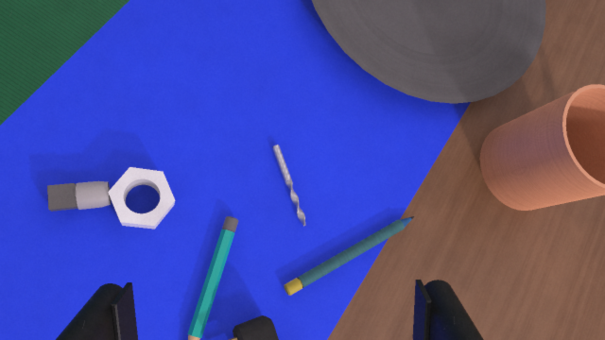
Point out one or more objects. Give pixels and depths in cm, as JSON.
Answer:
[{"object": "pencil", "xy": [213, 279], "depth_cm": 35.0}, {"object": "pen", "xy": [345, 256], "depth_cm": 38.1}, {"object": "mug", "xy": [544, 156], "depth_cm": 37.4}, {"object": "nut", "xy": [142, 179], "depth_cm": 34.4}, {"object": "plug", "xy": [78, 195], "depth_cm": 33.1}]

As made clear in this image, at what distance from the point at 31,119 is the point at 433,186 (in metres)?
0.32

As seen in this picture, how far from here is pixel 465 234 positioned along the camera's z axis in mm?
426

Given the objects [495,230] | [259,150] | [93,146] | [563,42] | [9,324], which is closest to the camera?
[9,324]

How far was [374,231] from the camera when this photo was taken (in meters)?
0.40

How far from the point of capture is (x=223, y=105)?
39.1 centimetres

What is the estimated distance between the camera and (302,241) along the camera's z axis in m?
0.38

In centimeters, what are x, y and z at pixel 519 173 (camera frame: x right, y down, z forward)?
(17.7, 0.3, 40.2)

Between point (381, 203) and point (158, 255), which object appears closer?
point (158, 255)

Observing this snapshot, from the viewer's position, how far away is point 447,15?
46.8 cm

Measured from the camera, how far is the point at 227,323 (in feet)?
1.17

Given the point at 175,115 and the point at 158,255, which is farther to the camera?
the point at 175,115

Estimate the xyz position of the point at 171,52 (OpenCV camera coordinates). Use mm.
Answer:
(-103, -93, 389)

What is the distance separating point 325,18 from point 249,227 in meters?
0.18

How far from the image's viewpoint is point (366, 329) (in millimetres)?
383

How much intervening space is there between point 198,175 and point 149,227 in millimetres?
53

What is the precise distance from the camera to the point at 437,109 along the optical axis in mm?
446

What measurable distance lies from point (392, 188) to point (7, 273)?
290 mm
